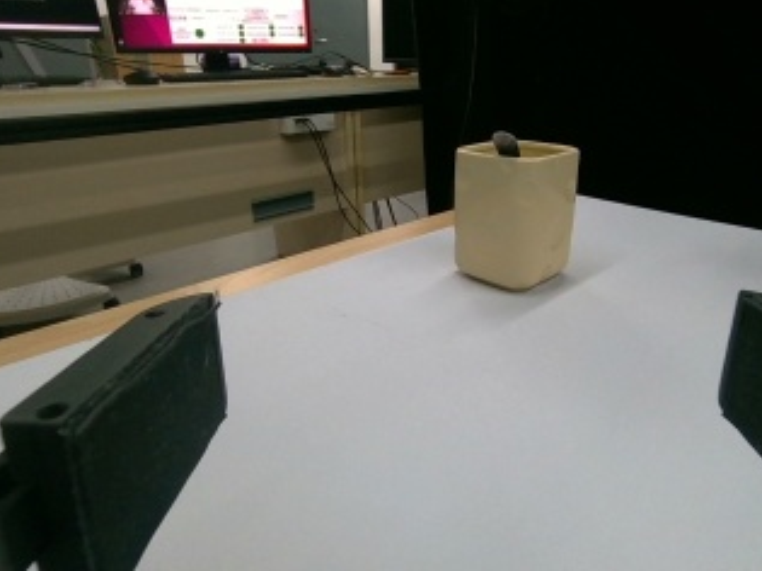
measured depth of the cup - 40.0 centimetres
required jaw opening for the cup - 10.0 centimetres
